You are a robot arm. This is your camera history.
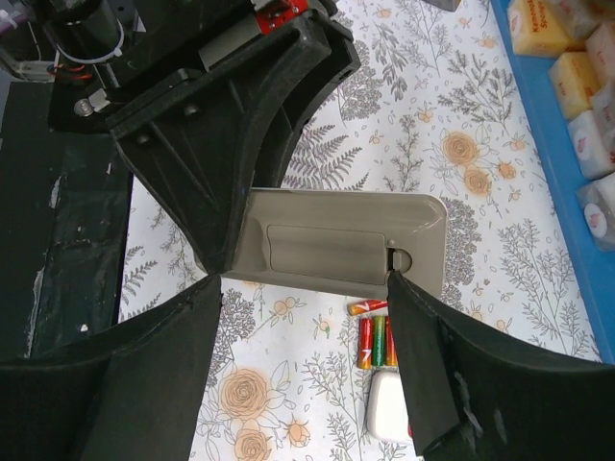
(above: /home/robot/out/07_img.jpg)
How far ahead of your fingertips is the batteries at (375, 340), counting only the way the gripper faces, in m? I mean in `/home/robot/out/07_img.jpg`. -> 0.060 metres
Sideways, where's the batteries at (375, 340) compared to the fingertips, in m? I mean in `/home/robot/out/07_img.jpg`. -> right by 0.060 metres
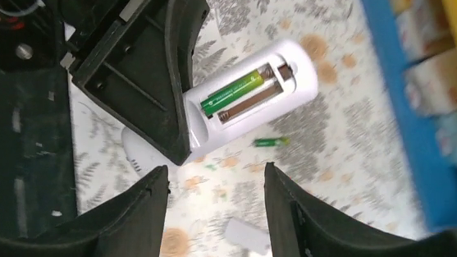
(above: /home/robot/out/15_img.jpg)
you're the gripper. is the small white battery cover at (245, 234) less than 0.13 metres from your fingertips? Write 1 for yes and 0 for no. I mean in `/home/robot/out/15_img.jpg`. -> 0
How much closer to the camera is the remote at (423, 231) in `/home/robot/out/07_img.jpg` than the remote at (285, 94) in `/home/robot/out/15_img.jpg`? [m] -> 0.052 metres
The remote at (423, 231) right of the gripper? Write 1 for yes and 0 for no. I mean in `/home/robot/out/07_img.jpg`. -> 1
